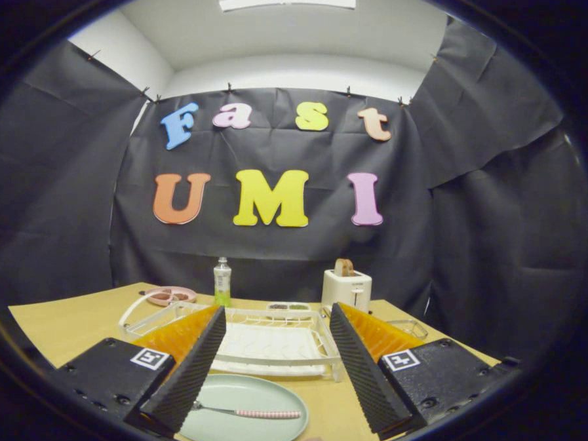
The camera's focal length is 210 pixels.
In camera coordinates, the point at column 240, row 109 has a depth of one thousand forty-nine millimetres.
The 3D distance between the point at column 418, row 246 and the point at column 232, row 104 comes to one thousand four hundred twelve millimetres.
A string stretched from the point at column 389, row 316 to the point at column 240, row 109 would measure one thousand three hundred fifty-nine millimetres.
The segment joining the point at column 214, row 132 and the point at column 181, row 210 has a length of five hundred twenty-two millimetres.
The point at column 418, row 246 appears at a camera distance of nine hundred eighty-two millimetres.
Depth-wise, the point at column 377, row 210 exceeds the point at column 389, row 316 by four hundred thirty-four millimetres.
